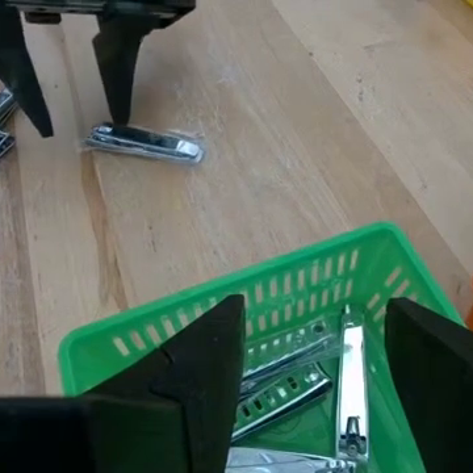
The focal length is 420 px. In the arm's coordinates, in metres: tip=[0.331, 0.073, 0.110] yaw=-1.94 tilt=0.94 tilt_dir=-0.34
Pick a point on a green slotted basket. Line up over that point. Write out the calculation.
Green slotted basket: at (283, 284)
Where the gripper would land: (301, 403)
Offset right in the image ≈ -0.007 m
Offset up in the image ≈ 0.041 m
Image right, in the arm's axes = (cos(yaw), sin(yaw)) = (cos(-1.94), sin(-1.94)) = (-0.361, -0.933)
Image up, in the arm's axes = (-sin(yaw), cos(yaw)) = (0.933, -0.361)
Move = offset right × image right + offset up × image up = -0.007 × (-0.361, -0.933) + 0.041 × (0.933, -0.361) = (0.041, -0.008) m
Goal = tip + move = (0.331, 0.073) + (0.041, -0.008) = (0.372, 0.065) m
Distance to move = √(0.041² + (-0.008)²) = 0.042 m
Lined up to begin with (within 0.02 m)? 0.042 ≥ 0.02, so no
